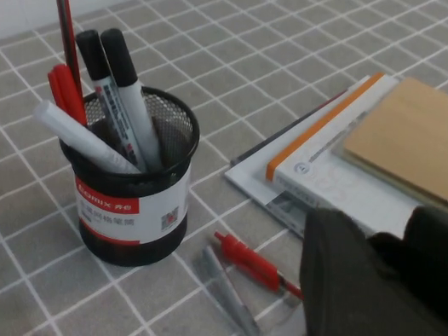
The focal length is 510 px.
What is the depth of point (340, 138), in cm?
44.8
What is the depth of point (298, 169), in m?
0.420
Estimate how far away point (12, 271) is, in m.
0.364
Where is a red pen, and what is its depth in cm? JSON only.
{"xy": [235, 250], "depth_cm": 37.2}
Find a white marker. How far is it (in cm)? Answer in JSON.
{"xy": [71, 131], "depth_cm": 30.7}
